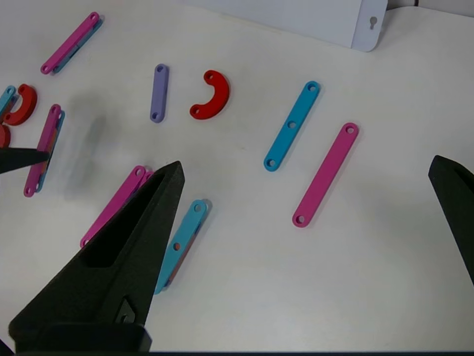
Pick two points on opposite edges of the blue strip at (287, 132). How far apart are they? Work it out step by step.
Actual span ≈ 12.1 cm
Endpoints: (267, 170), (316, 82)
Span in the image = √((316 - 267)² + (170 - 82)²) = 101 px
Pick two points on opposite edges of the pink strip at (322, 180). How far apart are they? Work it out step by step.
Actual span ≈ 13.1 cm
Endpoints: (297, 226), (353, 124)
Span in the image = √((353 - 297)² + (226 - 124)²) = 116 px
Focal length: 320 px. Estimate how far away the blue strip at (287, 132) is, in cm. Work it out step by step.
Depth = focal length · actual span / span in the image = 320 · 12.1 / 101 = 38.3 cm
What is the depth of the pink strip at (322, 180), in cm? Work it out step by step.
Depth = focal length · actual span / span in the image = 320 · 13.1 / 116 = 36.1 cm
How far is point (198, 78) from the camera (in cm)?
43.9
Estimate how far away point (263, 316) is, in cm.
33.7
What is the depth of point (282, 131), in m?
0.377
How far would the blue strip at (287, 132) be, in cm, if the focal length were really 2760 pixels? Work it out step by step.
Depth = focal length · actual span / span in the image = 2760 · 12.1 / 101 = 330.7 cm
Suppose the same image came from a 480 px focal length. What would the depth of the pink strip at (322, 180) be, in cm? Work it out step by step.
Depth = focal length · actual span / span in the image = 480 · 13.1 / 116 = 54.2 cm
